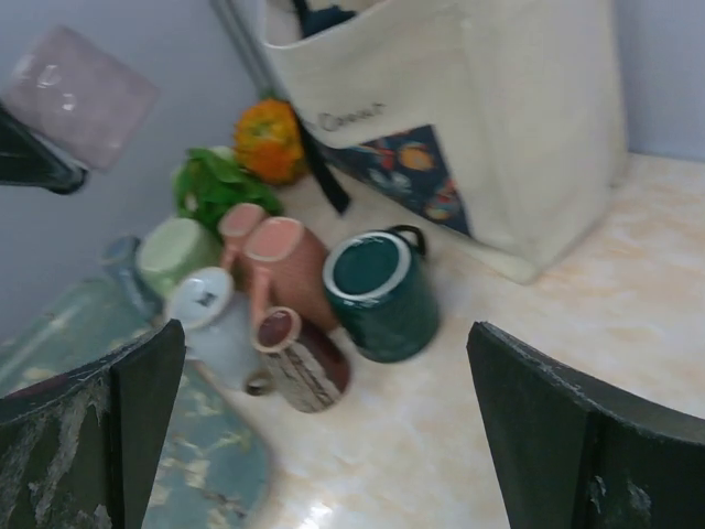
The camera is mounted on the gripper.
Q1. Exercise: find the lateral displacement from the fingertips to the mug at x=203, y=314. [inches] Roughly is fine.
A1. 4 inches left

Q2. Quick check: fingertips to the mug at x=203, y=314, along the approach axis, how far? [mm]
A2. ~151 millimeters

